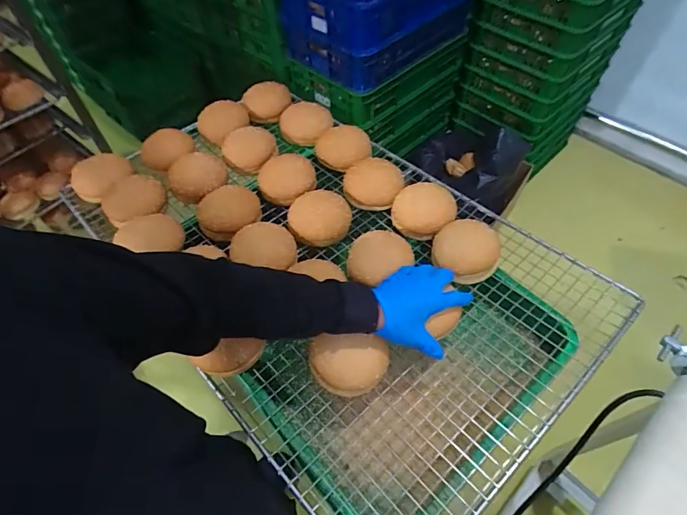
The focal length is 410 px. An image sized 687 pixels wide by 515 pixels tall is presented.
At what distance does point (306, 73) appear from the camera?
1446mm

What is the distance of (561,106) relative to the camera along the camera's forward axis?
5.250 ft

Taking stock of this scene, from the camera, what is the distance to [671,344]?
1.790ft

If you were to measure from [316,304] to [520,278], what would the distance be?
0.354m

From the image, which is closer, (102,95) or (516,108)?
(516,108)

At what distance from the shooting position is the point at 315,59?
1395 millimetres

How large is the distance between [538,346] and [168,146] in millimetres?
747

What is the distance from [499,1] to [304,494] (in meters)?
1.625

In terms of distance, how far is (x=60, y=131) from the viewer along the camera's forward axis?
1311mm

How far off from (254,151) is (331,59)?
2.174 ft

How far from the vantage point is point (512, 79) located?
61.31 inches

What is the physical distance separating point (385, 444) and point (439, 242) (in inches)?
12.43

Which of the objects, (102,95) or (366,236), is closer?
(366,236)

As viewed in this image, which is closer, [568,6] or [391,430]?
[391,430]

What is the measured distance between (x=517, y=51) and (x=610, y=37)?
33.7cm

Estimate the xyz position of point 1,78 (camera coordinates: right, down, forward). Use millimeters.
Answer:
(-921, -483, 1100)

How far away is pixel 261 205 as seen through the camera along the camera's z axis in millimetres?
759

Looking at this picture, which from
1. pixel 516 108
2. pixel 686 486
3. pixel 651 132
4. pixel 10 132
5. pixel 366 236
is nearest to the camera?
pixel 686 486

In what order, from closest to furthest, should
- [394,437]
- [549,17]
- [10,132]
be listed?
[394,437] < [10,132] < [549,17]

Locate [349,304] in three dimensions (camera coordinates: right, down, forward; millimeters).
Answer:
(8, 58, 501)

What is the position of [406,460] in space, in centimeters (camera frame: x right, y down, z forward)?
(9.0, 29.0, 58.1)

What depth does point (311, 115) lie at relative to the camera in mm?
855

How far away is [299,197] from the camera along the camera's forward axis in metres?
0.722
